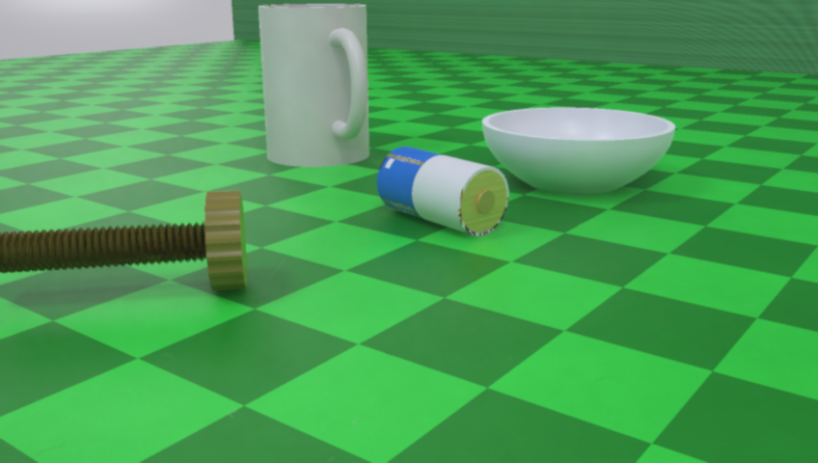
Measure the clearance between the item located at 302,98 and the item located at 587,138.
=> about 7 centimeters
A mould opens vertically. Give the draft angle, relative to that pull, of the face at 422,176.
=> about 34°
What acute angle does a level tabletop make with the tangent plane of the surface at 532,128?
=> about 65°
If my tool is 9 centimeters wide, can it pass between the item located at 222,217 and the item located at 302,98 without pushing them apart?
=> yes
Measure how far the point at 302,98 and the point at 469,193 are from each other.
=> about 18 centimeters
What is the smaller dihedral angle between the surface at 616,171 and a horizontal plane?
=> about 53°
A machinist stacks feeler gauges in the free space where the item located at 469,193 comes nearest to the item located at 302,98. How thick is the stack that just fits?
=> about 7 centimeters
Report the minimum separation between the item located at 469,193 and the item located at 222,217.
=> about 9 centimeters
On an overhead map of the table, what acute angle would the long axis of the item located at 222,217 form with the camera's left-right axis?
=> about 9°
